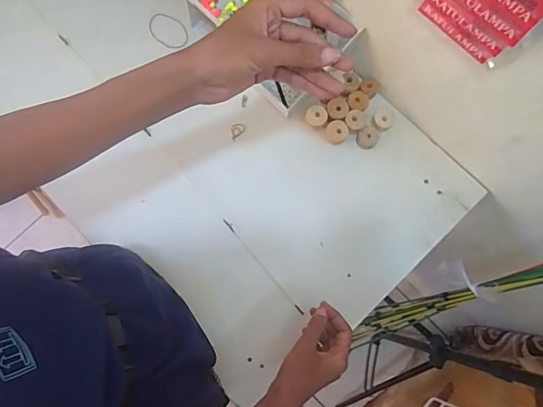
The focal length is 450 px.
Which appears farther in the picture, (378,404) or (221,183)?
(378,404)

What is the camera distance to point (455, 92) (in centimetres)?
61.8

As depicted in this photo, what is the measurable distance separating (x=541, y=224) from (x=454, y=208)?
0.380 ft

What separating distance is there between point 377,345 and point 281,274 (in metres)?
0.777

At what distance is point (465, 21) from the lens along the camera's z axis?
50.2 centimetres

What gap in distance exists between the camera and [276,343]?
665 mm

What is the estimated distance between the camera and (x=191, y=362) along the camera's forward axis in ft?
1.614

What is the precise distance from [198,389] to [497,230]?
593mm

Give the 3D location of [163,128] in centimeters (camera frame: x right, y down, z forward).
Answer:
(-17.3, -12.0, 70.4)

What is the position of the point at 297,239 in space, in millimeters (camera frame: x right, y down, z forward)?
(38, 54, 698)

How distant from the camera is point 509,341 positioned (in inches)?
40.95

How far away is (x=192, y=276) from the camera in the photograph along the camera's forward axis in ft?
2.213

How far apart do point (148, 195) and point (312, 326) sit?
0.318m

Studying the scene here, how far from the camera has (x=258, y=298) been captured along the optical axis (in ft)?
2.204

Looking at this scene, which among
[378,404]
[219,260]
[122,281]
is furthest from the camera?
[378,404]

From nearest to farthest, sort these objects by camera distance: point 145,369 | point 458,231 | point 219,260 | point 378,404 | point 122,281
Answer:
point 145,369 < point 122,281 < point 219,260 < point 458,231 < point 378,404

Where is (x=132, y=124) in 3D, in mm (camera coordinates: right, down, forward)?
(-127, -73, 404)

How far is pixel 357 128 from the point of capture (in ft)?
2.352

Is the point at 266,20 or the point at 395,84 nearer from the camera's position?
the point at 266,20

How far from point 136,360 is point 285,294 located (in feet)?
0.955

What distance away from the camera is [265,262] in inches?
27.07

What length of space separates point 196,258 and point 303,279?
0.539ft

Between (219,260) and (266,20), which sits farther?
(219,260)
